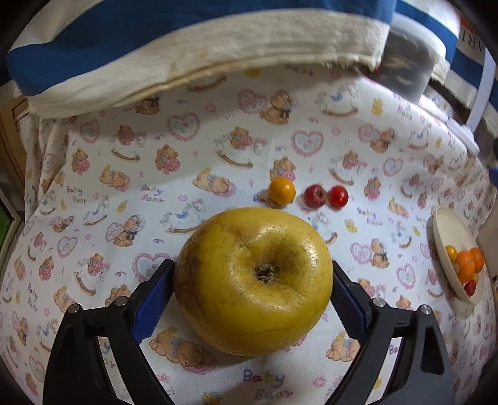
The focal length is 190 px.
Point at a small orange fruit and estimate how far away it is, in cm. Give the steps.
Position in the image: (280, 190)
Opposite edges: (282, 177), (282, 205)
Size in the image = 205 − 177 = 28 px
True size ≈ 2.9 cm
Depth = focal length × true size ÷ size in the image = 190 × 2.9 ÷ 28 = 19.7 cm
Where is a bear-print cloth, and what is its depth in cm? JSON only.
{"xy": [120, 184], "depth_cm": 19.9}
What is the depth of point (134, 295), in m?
0.071
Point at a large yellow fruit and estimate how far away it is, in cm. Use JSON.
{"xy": [253, 277], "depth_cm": 7.9}
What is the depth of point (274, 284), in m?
0.080
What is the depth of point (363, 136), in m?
0.175
